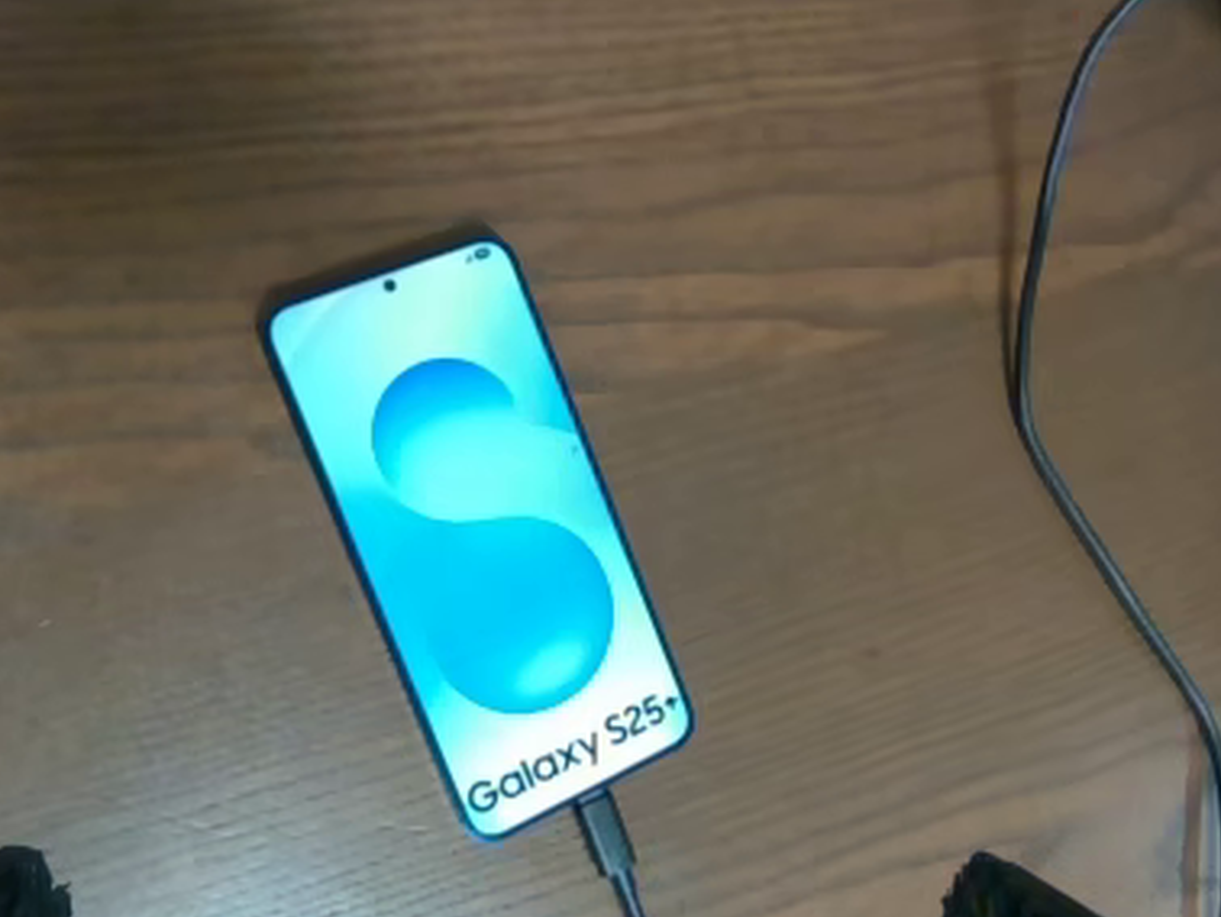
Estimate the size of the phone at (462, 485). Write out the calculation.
Physical size ~ 16.1 cm
Edge pixels: (373, 262), (586, 792)
Size in pixels = sqrt((586 - 373)**2 + (792 - 262)**2) = 571 px
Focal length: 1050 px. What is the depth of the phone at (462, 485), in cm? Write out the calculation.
Depth = focal length * physical size / size in pixels = 1050 * 16.1 / 571 = 29.6 cm
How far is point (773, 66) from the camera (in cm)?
33.9
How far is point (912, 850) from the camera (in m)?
0.342
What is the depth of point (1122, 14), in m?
0.380
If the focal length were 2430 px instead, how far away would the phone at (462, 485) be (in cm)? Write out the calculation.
Depth = focal length * physical size / size in pixels = 2430 * 16.1 / 571 = 68.5 cm
